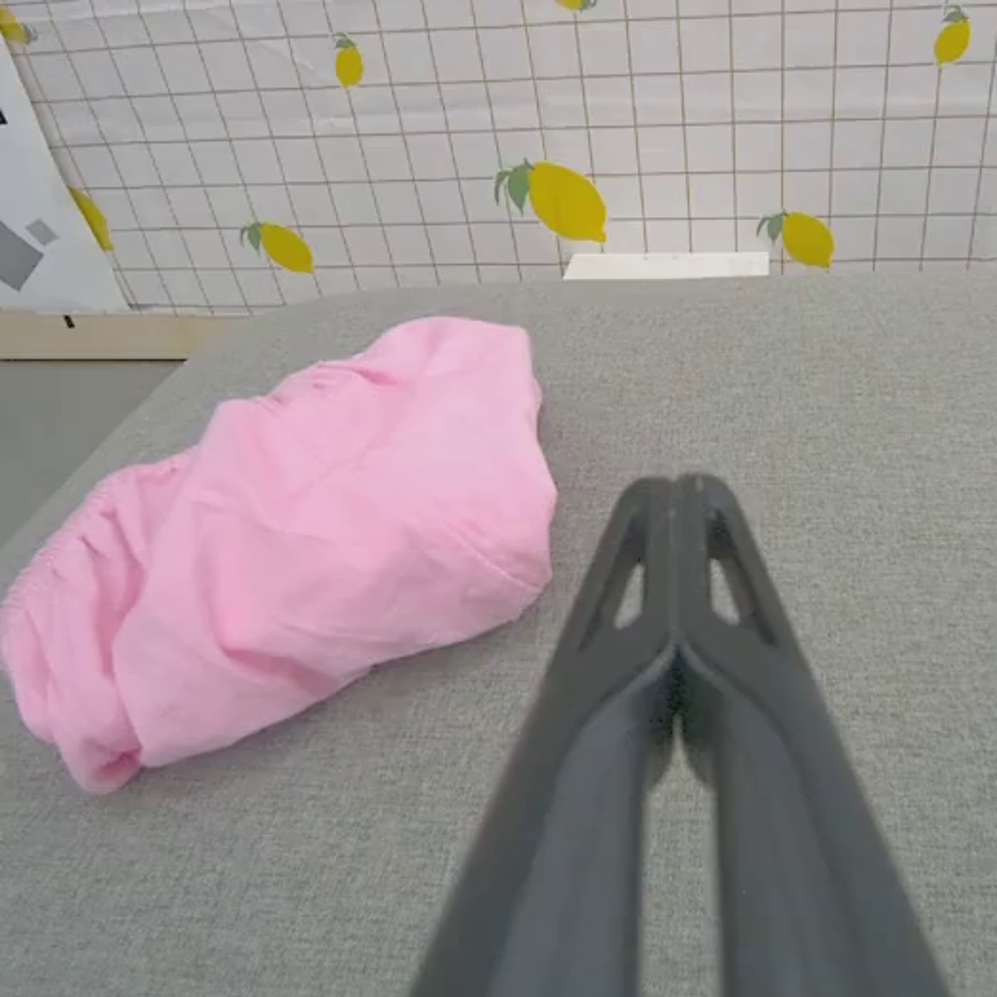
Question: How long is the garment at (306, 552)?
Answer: 15.3 centimeters.

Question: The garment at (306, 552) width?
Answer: 9.1 centimeters.

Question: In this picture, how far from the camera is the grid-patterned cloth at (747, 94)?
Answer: 90.7 centimeters.

